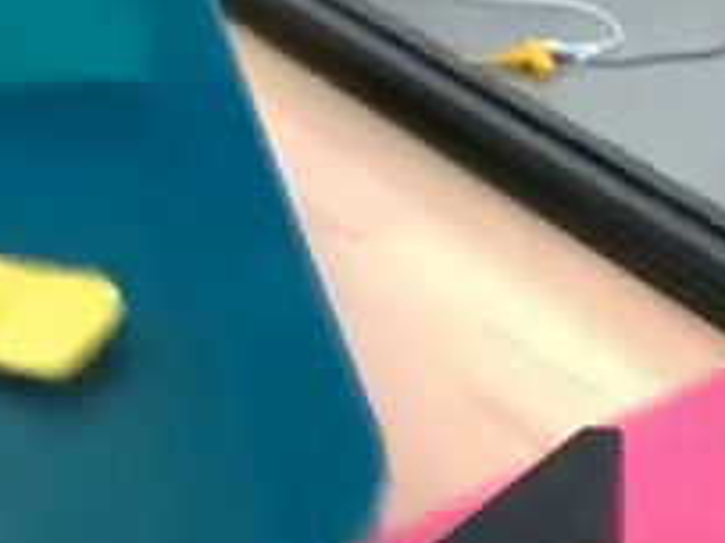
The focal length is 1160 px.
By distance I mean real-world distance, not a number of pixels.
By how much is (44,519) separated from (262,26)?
20.4 cm

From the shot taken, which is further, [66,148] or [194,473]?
[66,148]

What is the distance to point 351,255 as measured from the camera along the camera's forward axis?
30.4 centimetres

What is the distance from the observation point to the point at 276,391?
22.1 centimetres

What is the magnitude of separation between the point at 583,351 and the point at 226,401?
8.3 cm

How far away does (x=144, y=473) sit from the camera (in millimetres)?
244

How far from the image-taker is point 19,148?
0.334m

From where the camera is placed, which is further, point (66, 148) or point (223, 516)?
point (66, 148)

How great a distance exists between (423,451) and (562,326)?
55mm

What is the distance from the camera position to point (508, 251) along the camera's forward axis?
1.009 ft

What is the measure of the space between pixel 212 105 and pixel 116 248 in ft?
0.174

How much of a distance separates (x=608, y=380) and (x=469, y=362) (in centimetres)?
3.3

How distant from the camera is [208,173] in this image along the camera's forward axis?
0.908 feet

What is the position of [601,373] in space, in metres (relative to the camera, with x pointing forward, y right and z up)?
(0.272, 0.057, -0.024)

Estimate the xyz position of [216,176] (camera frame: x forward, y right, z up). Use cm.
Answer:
(26.7, -3.0, 2.1)

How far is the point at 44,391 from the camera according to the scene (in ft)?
0.860

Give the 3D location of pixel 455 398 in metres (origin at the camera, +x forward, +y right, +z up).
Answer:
(0.264, 0.021, -0.029)

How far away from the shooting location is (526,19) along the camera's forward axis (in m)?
2.306

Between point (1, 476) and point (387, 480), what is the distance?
0.113m

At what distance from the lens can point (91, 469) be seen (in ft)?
0.806
